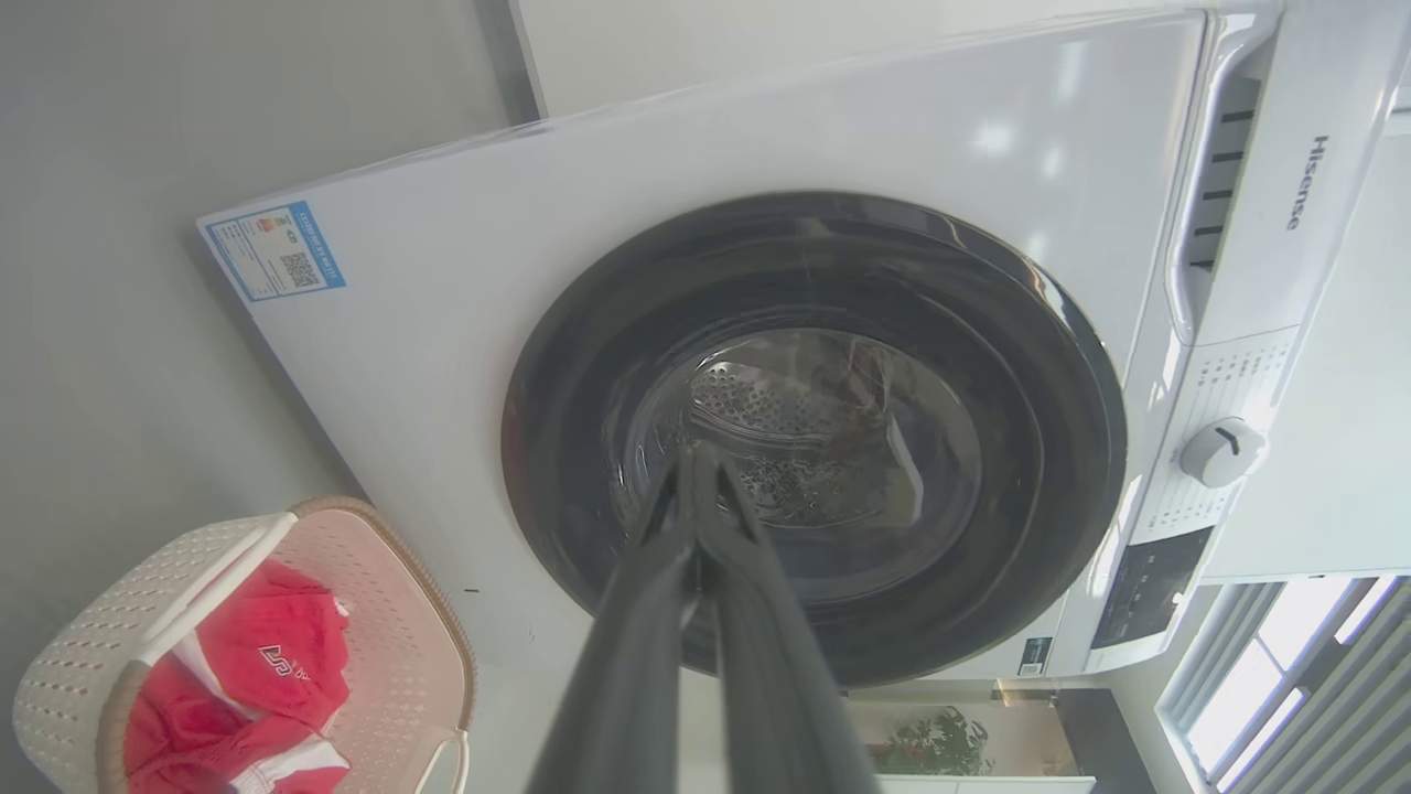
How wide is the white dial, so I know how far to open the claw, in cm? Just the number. 5.0
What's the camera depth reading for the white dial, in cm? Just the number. 41.3
